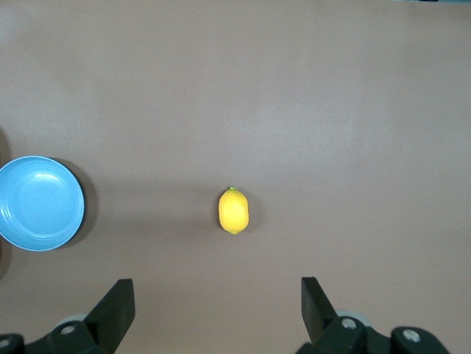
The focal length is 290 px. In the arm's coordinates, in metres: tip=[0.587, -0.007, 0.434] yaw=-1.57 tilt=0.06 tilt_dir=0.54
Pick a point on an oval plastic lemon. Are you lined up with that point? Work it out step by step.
Oval plastic lemon: at (232, 202)
Where the gripper would land: (235, 195)
Error right in the image ~ -0.005 m
Error up in the image ~ -0.013 m
Image right, in the arm's axes = (cos(yaw), sin(yaw)) = (cos(-1.57), sin(-1.57)) = (0.001, -1.000)
Image up, in the arm's axes = (-sin(yaw), cos(yaw)) = (1.000, 0.001)
Move = error right * image right + error up * image up = -0.005 * (0.001, -1.000) + (-0.013) * (1.000, 0.001) = (-0.013, 0.005) m
Goal = tip + move = (0.587, -0.007) + (-0.013, 0.005) = (0.574, -0.002) m
Distance to move = sqrt((-0.013)**2 + 0.005**2) = 0.014 m
Lined up (within 0.02 m)? 0.014 < 0.02, so yes
